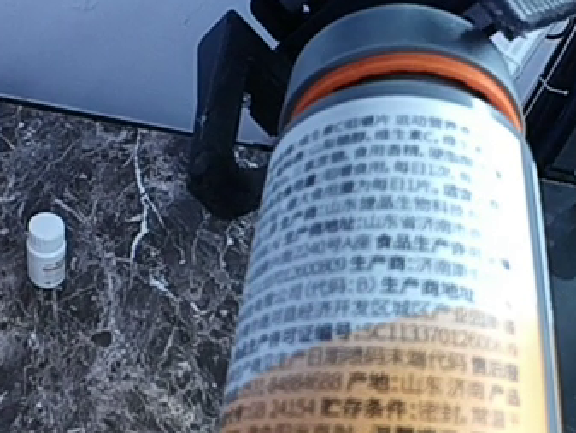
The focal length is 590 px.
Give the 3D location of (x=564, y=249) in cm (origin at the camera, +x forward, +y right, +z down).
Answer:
(73.0, 37.1, 5.0)

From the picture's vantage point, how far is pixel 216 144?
15.4 centimetres

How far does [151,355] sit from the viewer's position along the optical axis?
452mm

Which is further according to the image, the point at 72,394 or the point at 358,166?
the point at 72,394

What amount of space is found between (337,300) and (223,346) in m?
0.421

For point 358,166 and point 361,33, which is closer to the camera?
point 358,166

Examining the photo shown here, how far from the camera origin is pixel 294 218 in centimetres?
8.6

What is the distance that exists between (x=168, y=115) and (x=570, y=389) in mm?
573

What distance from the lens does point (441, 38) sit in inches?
4.02

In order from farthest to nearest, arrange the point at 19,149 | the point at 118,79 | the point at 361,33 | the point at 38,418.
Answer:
the point at 118,79, the point at 19,149, the point at 38,418, the point at 361,33

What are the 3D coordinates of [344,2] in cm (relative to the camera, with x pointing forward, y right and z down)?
(18.3, 1.8, -7.0)

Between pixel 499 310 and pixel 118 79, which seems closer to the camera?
pixel 499 310

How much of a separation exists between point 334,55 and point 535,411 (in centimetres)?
7.0

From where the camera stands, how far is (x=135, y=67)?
68.7 centimetres

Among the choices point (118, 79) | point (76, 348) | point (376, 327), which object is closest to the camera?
point (376, 327)

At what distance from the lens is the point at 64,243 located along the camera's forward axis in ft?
1.471

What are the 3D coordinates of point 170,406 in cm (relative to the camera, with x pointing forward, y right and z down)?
(42.4, -9.1, 14.3)

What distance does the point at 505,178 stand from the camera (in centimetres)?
8.6

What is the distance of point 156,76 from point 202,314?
0.334m

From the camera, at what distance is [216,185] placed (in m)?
0.149

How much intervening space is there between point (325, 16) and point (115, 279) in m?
0.367

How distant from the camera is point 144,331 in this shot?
1.531 ft

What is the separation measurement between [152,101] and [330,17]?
0.569 m
